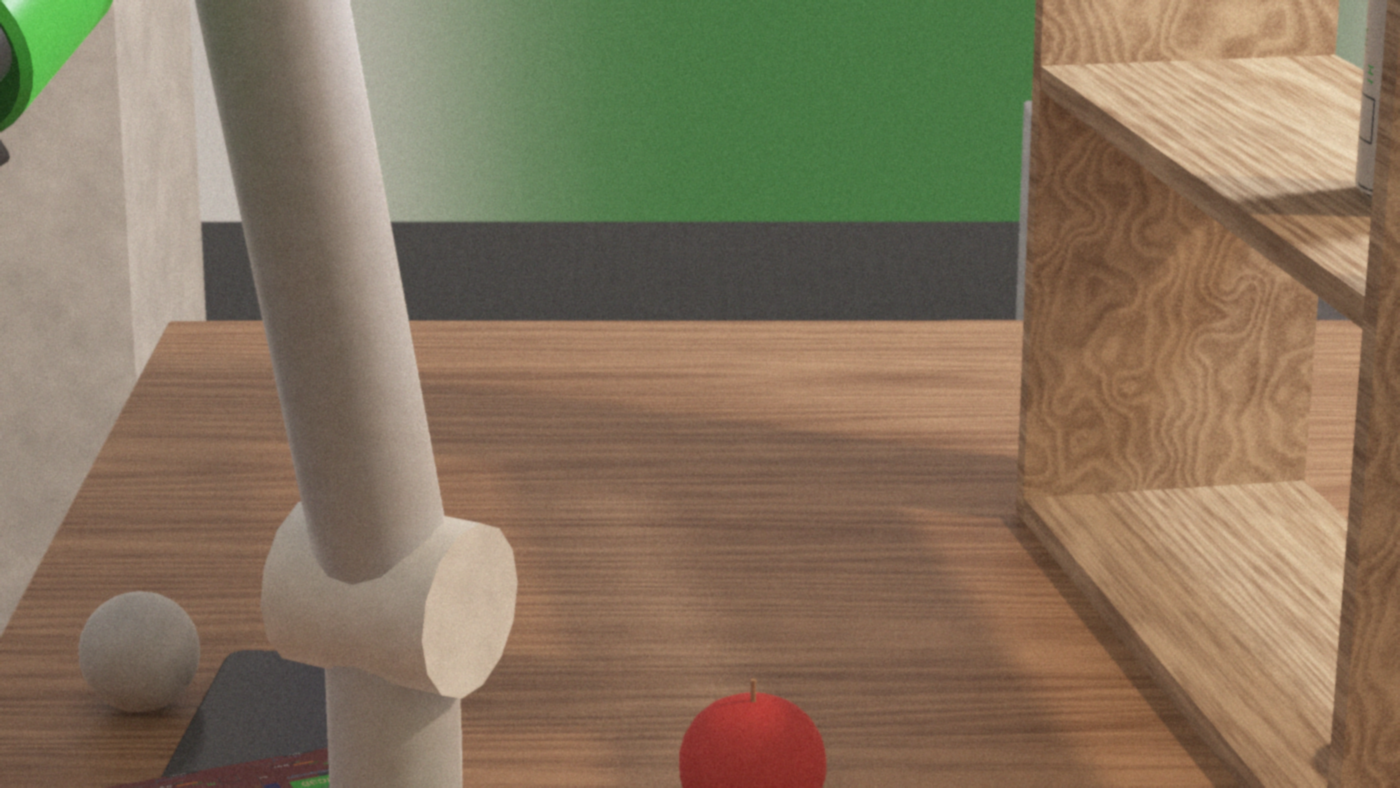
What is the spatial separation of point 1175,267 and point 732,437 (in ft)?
1.002

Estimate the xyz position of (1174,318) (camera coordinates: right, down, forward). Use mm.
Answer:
(261, -41, 1641)

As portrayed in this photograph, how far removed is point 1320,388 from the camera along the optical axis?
6.191 feet

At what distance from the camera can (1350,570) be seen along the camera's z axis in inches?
47.36

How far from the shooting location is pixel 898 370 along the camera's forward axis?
191.9cm

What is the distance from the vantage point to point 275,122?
1025 mm

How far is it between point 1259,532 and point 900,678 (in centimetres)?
26.2

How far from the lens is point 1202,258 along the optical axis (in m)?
1.633

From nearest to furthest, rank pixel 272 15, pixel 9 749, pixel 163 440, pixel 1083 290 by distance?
pixel 272 15
pixel 9 749
pixel 1083 290
pixel 163 440

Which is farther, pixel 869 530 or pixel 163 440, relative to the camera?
pixel 163 440

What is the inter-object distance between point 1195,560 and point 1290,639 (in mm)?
110

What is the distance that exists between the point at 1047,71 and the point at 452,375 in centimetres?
50.4

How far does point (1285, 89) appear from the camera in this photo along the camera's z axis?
152.9 cm

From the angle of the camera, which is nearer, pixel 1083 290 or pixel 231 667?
pixel 231 667

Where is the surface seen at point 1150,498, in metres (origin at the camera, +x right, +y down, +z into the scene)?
(0.250, 0.058, 1.658)

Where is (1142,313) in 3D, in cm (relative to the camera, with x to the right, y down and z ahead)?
(24.2, -4.4, 163.6)

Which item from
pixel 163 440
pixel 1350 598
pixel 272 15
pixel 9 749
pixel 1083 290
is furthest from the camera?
pixel 163 440

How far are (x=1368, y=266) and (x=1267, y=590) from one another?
1.290ft

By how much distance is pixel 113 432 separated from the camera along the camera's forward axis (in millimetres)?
1799

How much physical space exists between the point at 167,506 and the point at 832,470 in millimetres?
382

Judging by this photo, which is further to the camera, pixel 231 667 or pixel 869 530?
pixel 869 530

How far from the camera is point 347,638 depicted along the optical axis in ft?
3.704

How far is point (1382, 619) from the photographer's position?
120.5 centimetres
